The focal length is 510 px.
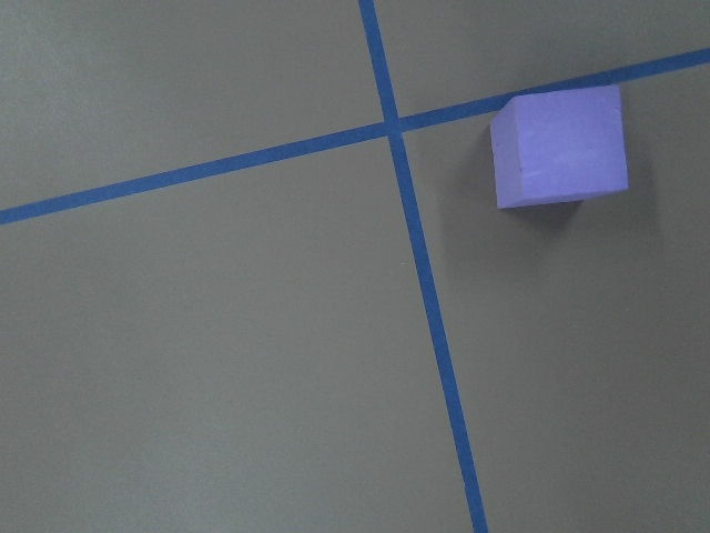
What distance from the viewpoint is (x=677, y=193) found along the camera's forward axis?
357 millimetres

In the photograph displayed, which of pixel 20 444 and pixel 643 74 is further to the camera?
pixel 20 444

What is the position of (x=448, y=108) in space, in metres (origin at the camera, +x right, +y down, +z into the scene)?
(0.065, -0.111, 0.358)

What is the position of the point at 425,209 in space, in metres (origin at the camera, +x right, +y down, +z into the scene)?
(0.050, -0.042, 0.362)

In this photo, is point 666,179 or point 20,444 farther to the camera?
point 20,444

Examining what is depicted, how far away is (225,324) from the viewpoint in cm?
37.1

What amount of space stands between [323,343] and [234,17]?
0.237 meters

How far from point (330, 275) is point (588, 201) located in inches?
7.40

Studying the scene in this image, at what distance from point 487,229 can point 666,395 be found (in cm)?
17.3

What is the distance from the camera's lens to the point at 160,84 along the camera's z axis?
0.363 metres

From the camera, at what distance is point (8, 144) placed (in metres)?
0.368

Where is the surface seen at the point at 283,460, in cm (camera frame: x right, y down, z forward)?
(-5.2, 13.9, 37.4)

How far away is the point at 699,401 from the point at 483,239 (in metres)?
0.191

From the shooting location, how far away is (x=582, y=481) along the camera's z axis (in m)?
0.367

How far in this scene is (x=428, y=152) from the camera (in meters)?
0.360

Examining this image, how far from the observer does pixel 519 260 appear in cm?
36.2

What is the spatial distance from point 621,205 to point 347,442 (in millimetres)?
255

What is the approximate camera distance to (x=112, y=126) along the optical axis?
1.199 ft

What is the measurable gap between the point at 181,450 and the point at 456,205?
0.266 meters

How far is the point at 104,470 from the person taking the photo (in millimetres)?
378
